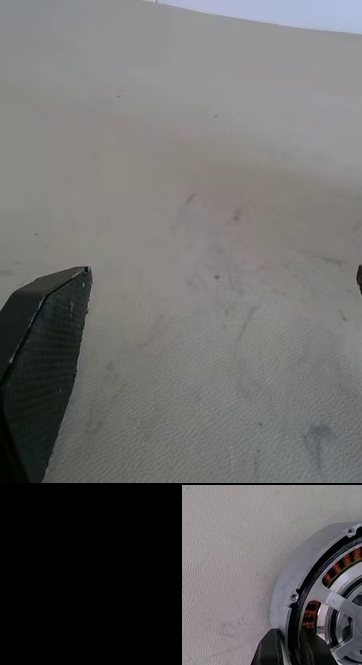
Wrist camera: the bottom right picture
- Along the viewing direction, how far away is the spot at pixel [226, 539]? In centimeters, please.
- It's 13.0 centimeters away.
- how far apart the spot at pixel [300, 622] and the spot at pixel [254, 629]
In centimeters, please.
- It's about 4.9 centimeters.
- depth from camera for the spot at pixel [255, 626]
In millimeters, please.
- I'd say 140 millimeters.
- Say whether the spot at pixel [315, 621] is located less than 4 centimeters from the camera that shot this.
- No
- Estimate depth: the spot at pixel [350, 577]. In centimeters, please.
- I'd estimate 10.2 centimeters.
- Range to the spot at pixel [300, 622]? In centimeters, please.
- About 9.8 centimeters.
